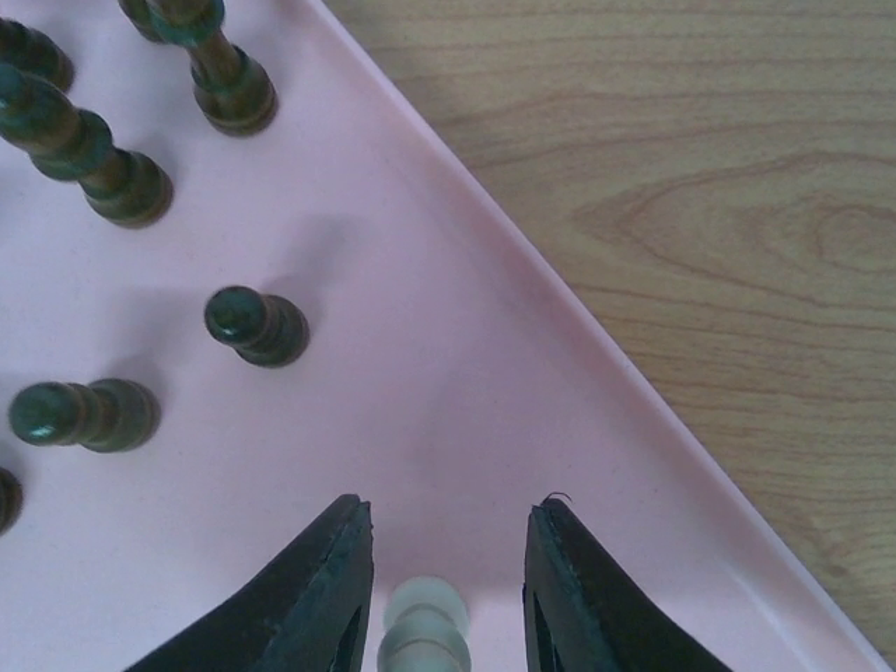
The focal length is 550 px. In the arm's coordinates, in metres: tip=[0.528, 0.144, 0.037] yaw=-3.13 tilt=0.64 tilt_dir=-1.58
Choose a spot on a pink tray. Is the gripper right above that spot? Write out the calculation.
Pink tray: pixel (455, 392)
Spot straight below the gripper: (453, 513)
Gap right in the picture ≈ 0.000 m
Gap up in the picture ≈ 0.026 m
Picture right, in the arm's axes = (cos(yaw), sin(yaw)) = (cos(-3.13), sin(-3.13)) = (-1.000, -0.012)
Picture up, in the arm's axes = (-sin(yaw), cos(yaw)) = (0.012, -1.000)
Move = gap right × picture right + gap up × picture up = 0.000 × (-1.000, -0.012) + 0.026 × (0.012, -1.000) = (0.000, -0.026) m
New position = tip + move = (0.528, 0.144) + (0.000, -0.026) = (0.528, 0.118) m
Distance to move = √(0.000² + (-0.026)²) = 0.026 m
Lined up (within 0.02 m)? 0.026 ≥ 0.02, so no
